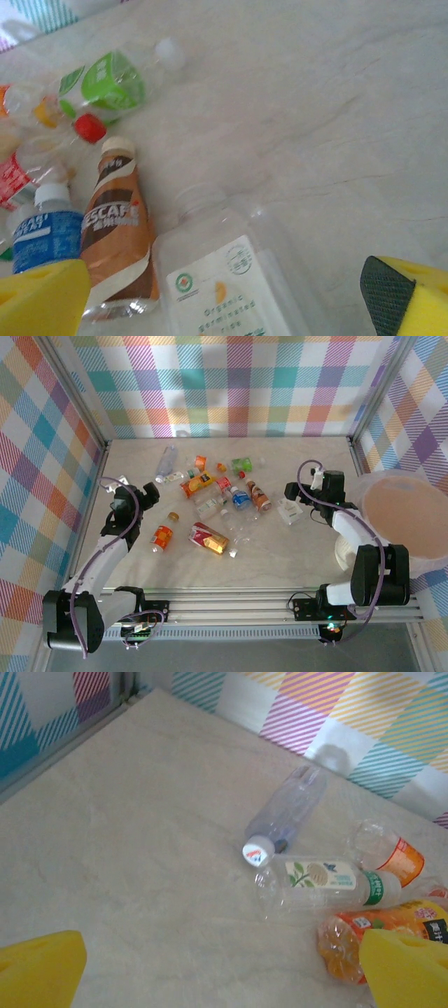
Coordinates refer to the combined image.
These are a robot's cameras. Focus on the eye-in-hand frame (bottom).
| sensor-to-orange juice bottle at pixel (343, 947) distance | 25 cm |
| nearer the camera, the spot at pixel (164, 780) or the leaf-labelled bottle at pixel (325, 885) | the leaf-labelled bottle at pixel (325, 885) |
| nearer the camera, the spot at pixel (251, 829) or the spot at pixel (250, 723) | the spot at pixel (251, 829) |
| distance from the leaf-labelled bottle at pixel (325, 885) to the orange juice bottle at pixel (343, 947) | 6 cm |
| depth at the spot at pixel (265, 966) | 26 cm |
